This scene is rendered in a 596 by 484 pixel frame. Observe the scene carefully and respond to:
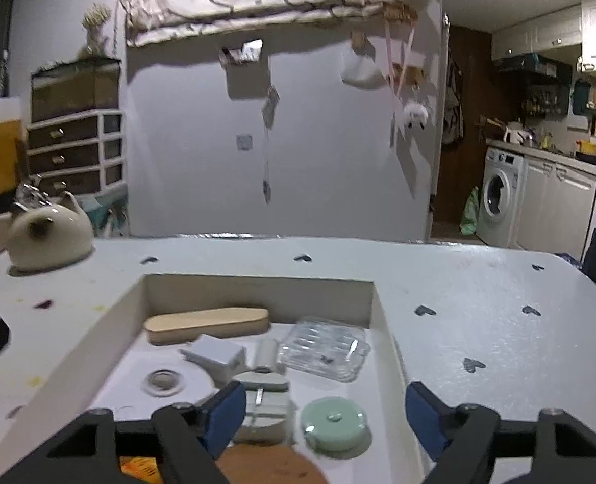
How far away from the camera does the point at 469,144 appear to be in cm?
319.5

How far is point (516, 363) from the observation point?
0.35m

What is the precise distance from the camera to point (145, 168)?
1.39 m

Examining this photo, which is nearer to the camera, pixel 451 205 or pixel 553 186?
pixel 553 186

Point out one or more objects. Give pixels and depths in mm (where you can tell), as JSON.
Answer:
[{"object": "grey table", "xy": [499, 349], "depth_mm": 373}, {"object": "cork coaster", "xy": [270, 466], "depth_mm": 227}, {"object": "clear plastic case", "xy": [326, 355]}, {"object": "white charger", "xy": [214, 357], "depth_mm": 326}, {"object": "shallow white box", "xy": [385, 329], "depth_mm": 339}, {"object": "cream cat-shaped teapot", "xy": [49, 239], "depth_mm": 574}]

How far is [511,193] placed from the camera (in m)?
2.61

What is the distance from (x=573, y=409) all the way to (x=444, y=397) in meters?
0.14

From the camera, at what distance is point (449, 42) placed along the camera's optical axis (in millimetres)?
2943

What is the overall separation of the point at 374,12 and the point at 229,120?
641mm

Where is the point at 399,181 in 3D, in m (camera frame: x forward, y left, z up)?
(1.346, -0.367, 0.228)

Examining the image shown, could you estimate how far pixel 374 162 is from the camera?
1332 millimetres

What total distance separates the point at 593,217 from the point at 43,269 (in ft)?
7.61

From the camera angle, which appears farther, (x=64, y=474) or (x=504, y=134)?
(x=504, y=134)

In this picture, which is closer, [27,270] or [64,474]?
[64,474]

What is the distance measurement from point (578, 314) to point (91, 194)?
1384 mm

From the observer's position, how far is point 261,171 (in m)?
1.38

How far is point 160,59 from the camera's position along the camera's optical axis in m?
1.25

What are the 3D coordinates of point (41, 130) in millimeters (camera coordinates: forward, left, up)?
(1116, 936, 440)
